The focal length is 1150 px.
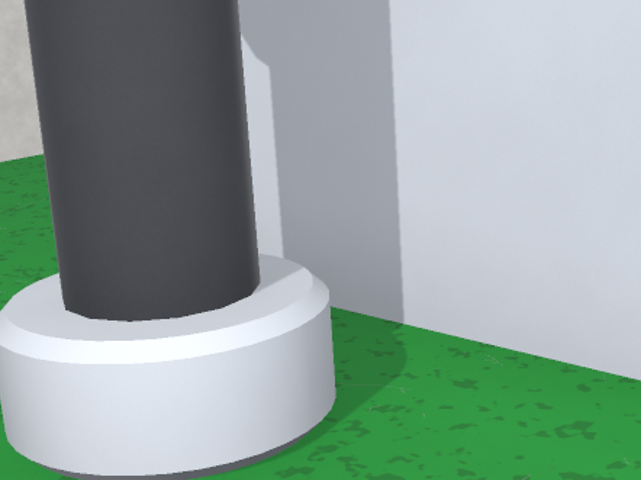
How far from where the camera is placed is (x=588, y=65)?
0.972ft

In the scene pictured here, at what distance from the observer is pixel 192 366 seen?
255mm

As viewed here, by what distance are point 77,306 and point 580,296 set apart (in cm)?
13.5

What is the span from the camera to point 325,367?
0.937 ft

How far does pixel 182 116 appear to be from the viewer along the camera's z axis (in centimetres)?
26.2

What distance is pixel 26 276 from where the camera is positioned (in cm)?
45.0

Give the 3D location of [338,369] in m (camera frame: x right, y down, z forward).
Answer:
(0.005, 0.037, 0.329)

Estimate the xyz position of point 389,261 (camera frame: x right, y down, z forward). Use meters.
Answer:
(0.022, 0.007, 0.363)

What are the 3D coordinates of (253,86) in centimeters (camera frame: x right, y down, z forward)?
(-2.3, -5.2, 39.1)

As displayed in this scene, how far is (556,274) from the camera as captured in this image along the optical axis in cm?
31.8

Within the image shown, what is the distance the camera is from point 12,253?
48.7 cm

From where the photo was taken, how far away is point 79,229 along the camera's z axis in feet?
0.88

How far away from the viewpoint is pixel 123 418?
0.26 meters

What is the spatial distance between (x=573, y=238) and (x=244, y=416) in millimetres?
107

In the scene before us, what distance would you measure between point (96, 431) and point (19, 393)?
0.02 m
